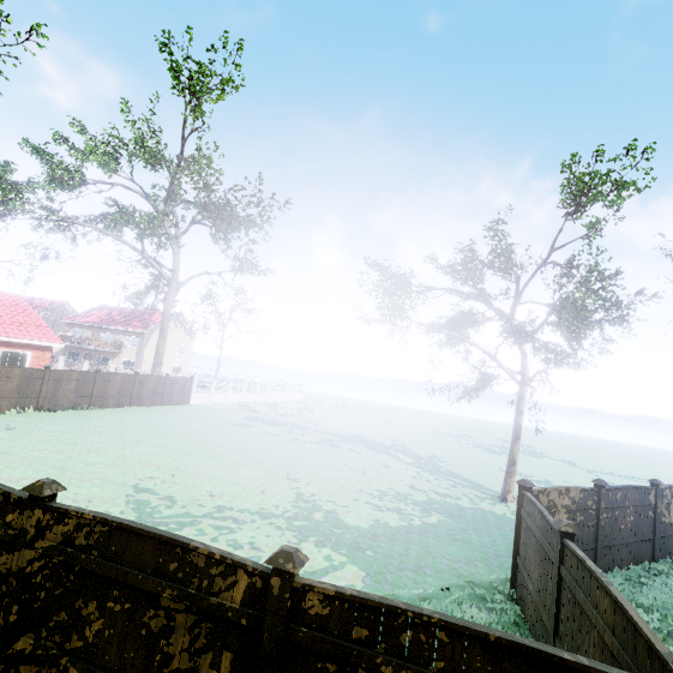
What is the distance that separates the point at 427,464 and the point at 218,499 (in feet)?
48.9

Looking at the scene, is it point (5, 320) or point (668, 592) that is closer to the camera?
point (668, 592)

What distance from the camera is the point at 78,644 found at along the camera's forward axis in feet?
13.7

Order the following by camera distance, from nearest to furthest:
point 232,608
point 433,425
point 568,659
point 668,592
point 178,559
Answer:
point 568,659 < point 232,608 < point 178,559 < point 668,592 < point 433,425

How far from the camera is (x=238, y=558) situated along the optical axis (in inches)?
153

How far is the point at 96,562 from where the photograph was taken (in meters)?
4.24

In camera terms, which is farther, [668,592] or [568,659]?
[668,592]

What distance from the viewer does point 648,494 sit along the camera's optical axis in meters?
11.9

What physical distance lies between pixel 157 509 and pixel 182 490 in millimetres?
1802

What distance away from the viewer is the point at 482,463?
2749 cm

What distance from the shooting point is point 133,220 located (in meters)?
36.3

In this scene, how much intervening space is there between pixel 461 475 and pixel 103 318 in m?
49.8

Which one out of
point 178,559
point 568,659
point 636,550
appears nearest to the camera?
point 568,659

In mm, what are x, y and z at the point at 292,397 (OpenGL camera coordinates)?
(-6644, -9209, -57834)

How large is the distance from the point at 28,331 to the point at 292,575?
105 ft

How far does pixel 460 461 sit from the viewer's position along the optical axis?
88.5 ft

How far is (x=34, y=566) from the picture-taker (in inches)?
176

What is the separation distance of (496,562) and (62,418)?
21.7 meters

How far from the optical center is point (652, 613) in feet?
29.0

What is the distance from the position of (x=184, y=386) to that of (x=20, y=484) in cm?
2268

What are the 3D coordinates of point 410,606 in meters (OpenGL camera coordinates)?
(0.66, -2.39, -3.42)

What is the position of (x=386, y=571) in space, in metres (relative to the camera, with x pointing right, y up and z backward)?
(1.18, -5.51, -9.05)

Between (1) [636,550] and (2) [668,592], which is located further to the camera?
(1) [636,550]
